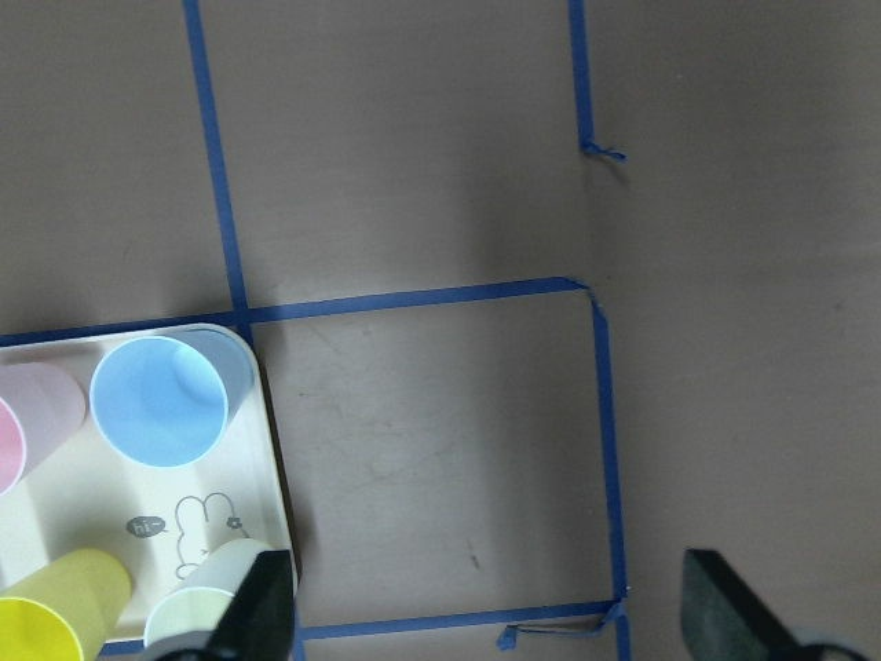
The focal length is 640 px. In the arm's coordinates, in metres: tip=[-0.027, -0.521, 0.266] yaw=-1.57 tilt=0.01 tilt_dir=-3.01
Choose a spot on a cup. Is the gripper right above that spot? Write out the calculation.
Cup: at (167, 393)
Spot straight below the gripper: (464, 366)
Error right in the image ≈ -0.197 m
Error up in the image ≈ -0.010 m
Image right, in the arm's axes = (cos(yaw), sin(yaw)) = (cos(-1.57), sin(-1.57)) = (0.001, -1.000)
Image up, in the arm's axes = (-sin(yaw), cos(yaw)) = (1.000, 0.001)
Move = error right · image right + error up · image up = -0.197 · (0.001, -1.000) + (-0.010) · (1.000, 0.001) = (-0.010, 0.197) m
New position = tip + move = (-0.027, -0.521) + (-0.010, 0.197) = (-0.037, -0.324) m
Distance to move = √((-0.010)² + 0.197²) = 0.197 m
Lined up (within 0.02 m)? 0.197 ≥ 0.02, so no
